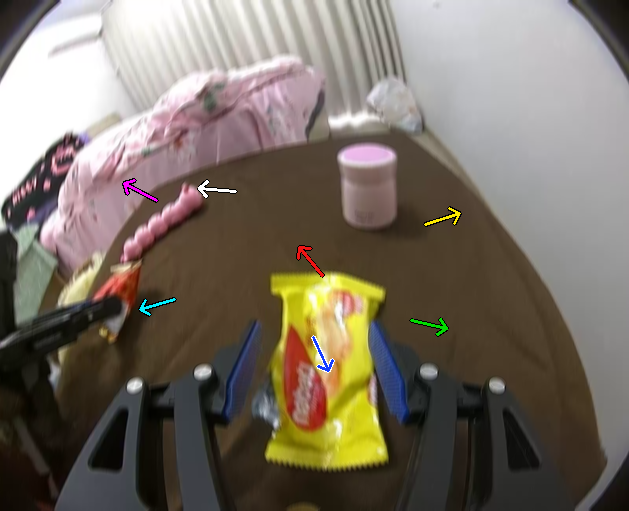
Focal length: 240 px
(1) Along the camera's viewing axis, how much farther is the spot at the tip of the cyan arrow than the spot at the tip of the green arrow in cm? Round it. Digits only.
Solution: 6
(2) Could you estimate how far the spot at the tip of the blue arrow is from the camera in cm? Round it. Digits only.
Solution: 13
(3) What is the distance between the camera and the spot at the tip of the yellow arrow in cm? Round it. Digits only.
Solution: 22
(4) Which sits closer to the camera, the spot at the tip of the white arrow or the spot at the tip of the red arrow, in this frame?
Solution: spot at the tip of the red arrow
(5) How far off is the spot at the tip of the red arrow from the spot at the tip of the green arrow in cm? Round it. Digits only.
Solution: 14
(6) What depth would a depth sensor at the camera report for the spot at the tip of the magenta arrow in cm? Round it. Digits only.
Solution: 55
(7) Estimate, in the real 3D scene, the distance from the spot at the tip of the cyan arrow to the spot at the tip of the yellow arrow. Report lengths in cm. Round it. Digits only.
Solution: 34
